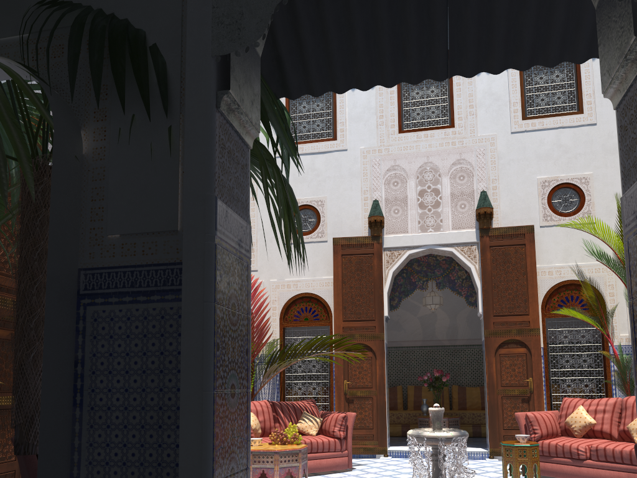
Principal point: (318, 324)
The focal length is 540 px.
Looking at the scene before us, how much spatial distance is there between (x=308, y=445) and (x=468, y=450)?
1.99 meters

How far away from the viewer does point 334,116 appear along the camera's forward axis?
665 cm

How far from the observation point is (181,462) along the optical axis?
1383mm

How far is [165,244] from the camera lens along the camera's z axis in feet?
5.84

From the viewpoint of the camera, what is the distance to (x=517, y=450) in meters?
4.37

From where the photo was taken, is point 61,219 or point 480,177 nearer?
point 61,219

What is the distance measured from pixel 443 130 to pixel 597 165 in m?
1.72

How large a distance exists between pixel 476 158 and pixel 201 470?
5.75 m

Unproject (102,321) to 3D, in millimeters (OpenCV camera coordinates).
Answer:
(-713, -12, 1798)

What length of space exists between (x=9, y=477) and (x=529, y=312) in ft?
16.4

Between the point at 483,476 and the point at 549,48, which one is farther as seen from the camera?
the point at 483,476

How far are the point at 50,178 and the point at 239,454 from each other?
1.61m

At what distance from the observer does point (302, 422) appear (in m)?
5.30

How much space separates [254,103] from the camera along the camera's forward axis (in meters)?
1.70

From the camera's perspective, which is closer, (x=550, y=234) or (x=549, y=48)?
(x=549, y=48)

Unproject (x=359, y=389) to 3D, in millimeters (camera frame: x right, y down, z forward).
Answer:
(459, 723, 6140)

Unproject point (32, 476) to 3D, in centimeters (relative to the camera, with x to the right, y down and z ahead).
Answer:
(-128, 68, 244)

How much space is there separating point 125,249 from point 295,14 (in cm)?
123

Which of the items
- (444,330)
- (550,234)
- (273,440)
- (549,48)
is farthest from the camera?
(444,330)

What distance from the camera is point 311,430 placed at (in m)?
5.27

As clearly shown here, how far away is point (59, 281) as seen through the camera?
1.75 meters

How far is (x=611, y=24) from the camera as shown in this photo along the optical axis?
1.43 meters

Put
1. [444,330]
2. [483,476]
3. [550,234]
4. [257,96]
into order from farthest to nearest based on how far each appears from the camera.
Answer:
[444,330]
[550,234]
[483,476]
[257,96]
